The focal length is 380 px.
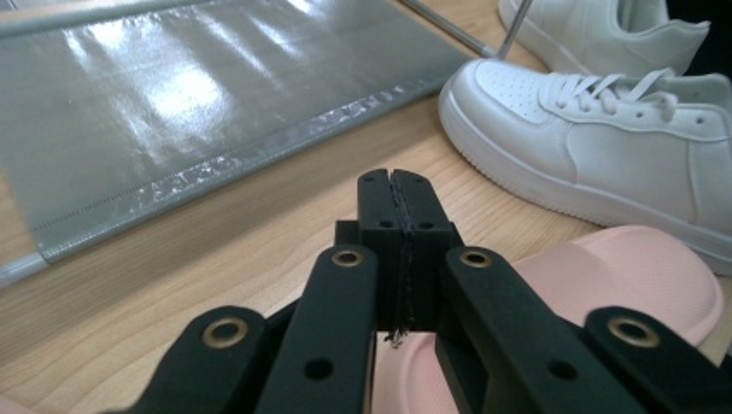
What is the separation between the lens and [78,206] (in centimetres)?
23.8

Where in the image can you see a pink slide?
(606,285)

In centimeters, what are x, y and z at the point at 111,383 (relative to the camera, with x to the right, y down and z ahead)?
(-12.8, 8.9, 18.6)

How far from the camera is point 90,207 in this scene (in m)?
0.24

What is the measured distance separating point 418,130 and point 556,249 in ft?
0.57

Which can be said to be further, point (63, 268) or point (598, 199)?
point (598, 199)

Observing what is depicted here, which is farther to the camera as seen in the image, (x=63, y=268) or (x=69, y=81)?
(x=69, y=81)

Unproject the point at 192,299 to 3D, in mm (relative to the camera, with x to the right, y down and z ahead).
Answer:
(-101, 54, 217)

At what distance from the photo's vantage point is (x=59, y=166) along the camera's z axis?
254 mm

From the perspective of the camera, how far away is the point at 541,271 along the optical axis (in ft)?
0.62

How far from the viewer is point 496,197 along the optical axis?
304mm

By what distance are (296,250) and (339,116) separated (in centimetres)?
13.8

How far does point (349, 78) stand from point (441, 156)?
0.404 feet

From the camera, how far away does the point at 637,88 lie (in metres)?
0.27

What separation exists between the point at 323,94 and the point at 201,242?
7.01 inches

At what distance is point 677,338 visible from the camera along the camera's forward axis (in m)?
0.06

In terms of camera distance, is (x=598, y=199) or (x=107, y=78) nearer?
(x=598, y=199)

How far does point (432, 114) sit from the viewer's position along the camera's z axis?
1.170 feet
